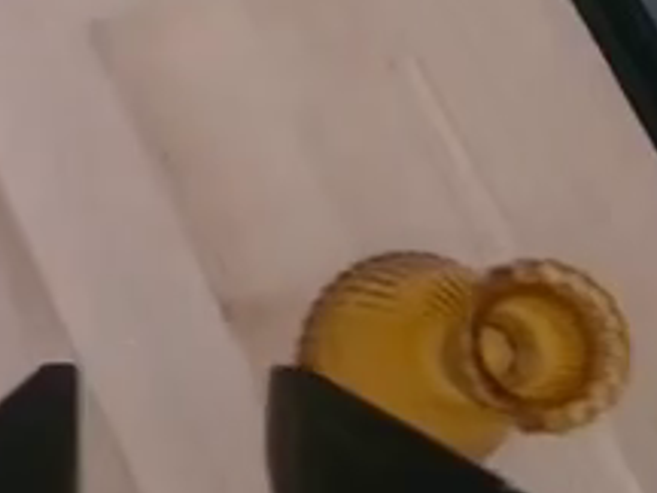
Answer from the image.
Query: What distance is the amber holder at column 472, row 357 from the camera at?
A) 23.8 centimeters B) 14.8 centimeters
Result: A
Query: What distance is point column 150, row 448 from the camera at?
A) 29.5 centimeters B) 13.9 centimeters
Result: A
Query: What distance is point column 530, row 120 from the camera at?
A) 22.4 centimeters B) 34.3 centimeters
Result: B
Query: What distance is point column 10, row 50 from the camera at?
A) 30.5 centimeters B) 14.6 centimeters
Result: A
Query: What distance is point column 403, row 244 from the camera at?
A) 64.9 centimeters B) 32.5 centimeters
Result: B
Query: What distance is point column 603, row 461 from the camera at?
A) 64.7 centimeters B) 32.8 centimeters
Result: B
